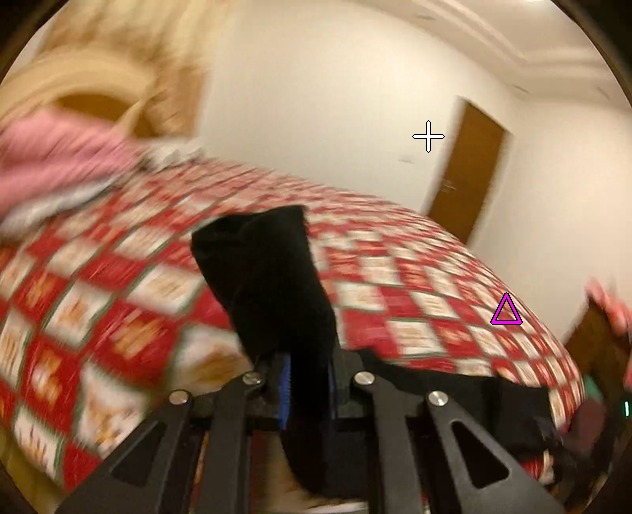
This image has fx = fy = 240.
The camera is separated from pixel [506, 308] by 551mm.
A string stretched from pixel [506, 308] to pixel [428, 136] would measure 2255mm.
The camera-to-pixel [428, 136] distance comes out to 2063mm.
